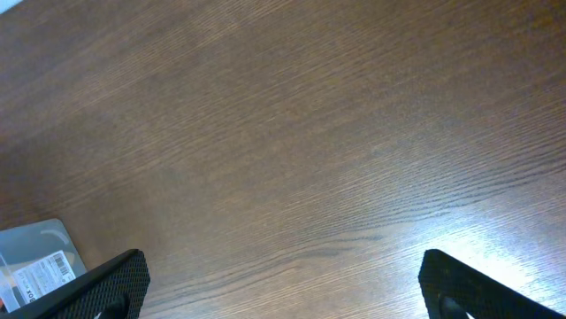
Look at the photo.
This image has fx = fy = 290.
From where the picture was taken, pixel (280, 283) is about 336 millimeters away.
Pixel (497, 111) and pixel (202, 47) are 322 millimeters apart.
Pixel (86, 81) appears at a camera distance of 344 millimeters.
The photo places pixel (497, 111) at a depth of 292 millimeters.
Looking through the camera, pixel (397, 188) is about 311 millimeters away.
